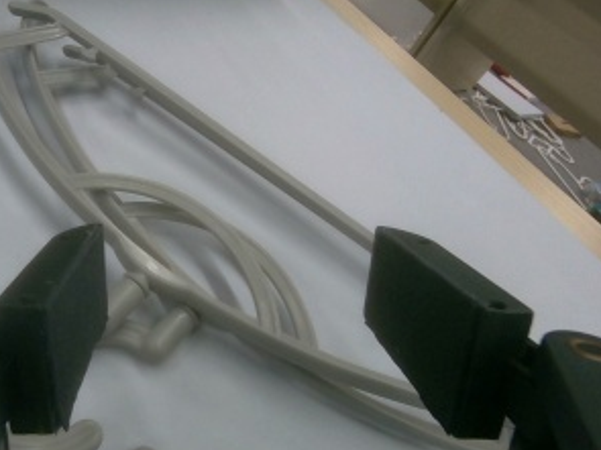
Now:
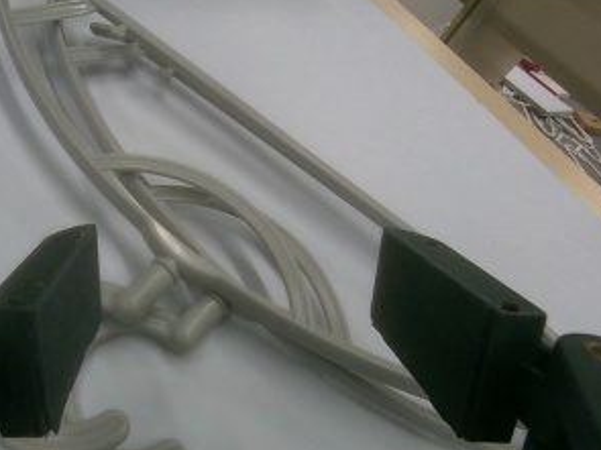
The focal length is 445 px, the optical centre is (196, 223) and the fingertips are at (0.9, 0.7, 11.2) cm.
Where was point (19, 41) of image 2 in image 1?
out of view
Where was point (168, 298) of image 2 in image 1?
[140, 310]
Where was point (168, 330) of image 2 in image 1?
[139, 342]
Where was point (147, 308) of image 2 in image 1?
[120, 320]
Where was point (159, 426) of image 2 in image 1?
[133, 434]
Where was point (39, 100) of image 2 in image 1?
[12, 123]
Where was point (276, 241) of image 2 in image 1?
[244, 252]
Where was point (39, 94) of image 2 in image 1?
[12, 117]
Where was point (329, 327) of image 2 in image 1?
[296, 335]
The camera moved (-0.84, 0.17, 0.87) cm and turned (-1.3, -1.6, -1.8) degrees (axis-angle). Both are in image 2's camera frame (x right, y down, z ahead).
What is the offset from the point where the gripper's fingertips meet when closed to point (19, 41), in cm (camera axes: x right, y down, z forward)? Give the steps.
Match in image 1: out of view, so can't triangulate
Depth by eye ≈ 24.7 cm
Right of the camera = (x − centre x) × depth / focal length = (19 − 196) × 24.7 / 445 = -9.8 cm
Down from the camera = (y − centre y) × depth / focal length = (41 − 223) × 24.7 / 445 = -10.1 cm
Offset = (right, down, depth) − fingertips = (-9.8, -10.1, 24.7) − (0.9, 0.7, 11.2) = (-10.7, -10.8, 13.5) cm
If I closed now, would that point be between the fingertips? no
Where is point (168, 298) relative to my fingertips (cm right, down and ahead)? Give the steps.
Match in image 1: (140, 310)
Lens distortion: small
With the camera's turn undone = (140, 310) rotated by (1.3, 1.6, 1.8) degrees = (150, 298)
Shift in x = 150 − 168 = -18 px
Pixels from centre = 150 − 196 = -46 px
Depth = (focal length × move right − pixels from centre × move ahead) / shift = (445 × (-0.84) − (-46) × 0.87) / (-18) = (-373.8 − (-40.02)) / (-18) = -333.78 / (-18) = 18.5 cm
Right of the camera = (x − centre x) × depth / focal length = (168 − 196) × 18.5 / 445 = -1.2 cm
Down from the camera = (y − centre y) × depth / focal length = (298 − 223) × 18.5 / 445 = 3.1 cm
Offset = (right, down, depth) − fingertips = (-1.2, 3.1, 18.5) − (0.9, 0.7, 11.2) = (-2.1, 2.4, 7.3) cm
If I closed now, would that point be between the fingertips? no
